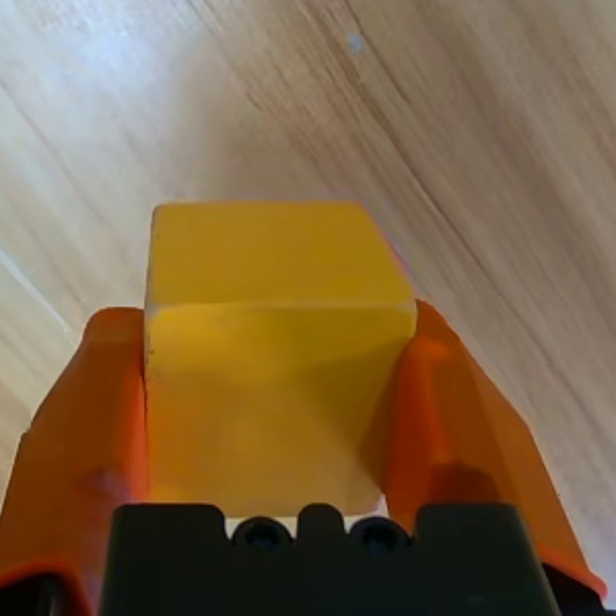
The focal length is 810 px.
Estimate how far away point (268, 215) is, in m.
0.14
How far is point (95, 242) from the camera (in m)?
0.20
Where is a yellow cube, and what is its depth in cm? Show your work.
Location: (281, 305)
Edge pixels: (147, 359), (396, 359)
Size in the image = 396 − 147 = 249 px
True size ≈ 3.8 cm
Depth = focal length × true size / size in the image = 810 × 3.8 / 249 = 12.4 cm
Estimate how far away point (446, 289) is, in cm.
20.8
